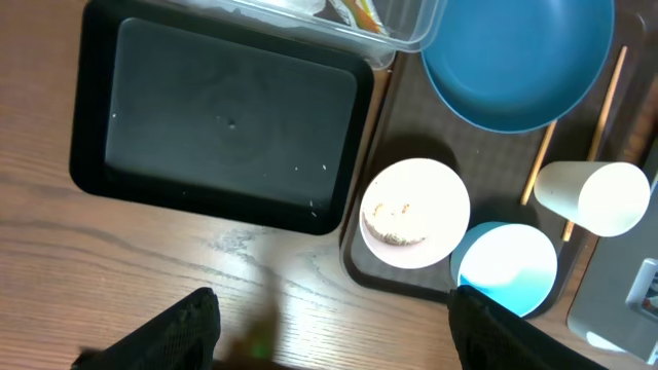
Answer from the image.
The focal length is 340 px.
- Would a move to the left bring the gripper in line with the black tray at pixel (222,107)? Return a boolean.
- true
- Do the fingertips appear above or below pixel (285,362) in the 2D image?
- above
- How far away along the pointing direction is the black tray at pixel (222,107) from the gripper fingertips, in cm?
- 28.6 centimetres
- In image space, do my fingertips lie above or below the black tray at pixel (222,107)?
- below
